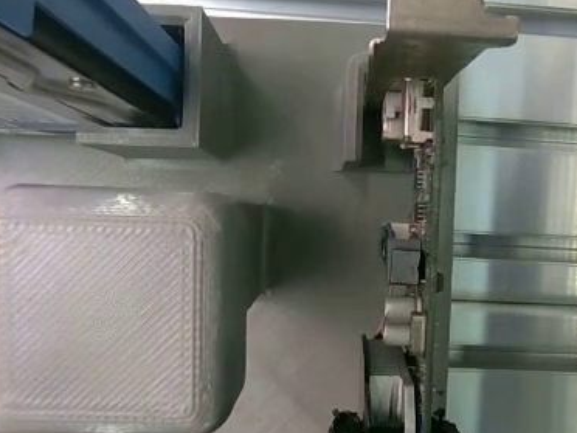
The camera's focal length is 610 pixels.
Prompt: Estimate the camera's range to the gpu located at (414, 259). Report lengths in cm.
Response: 13.8 centimeters

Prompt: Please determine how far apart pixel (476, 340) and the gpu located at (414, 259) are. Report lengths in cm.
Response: 9.0 centimeters

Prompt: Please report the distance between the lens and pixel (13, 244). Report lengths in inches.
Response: 2.8 inches

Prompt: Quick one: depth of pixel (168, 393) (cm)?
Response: 6.9 centimeters

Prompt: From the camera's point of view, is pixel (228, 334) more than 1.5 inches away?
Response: yes

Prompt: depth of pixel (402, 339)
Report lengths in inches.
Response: 5.5 inches

